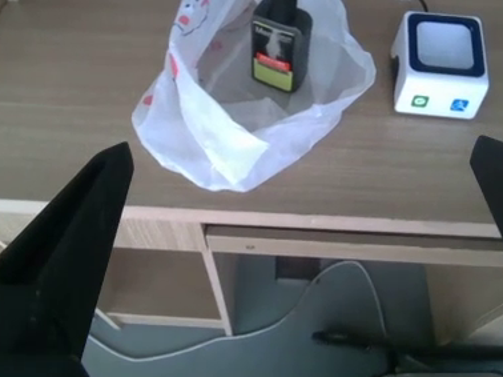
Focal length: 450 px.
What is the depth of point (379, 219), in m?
0.450
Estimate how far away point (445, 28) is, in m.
0.517
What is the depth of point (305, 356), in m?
1.038
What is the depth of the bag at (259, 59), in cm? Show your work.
Physical size ≈ 18.7 cm
Endpoints: (178, 15), (346, 107)
Size in pixels = sqrt((346 - 178)^2 + (107 - 15)^2) = 192 px
Depth = focal length * physical size / size in pixels = 450 * 18.7 / 192 = 43.8 cm
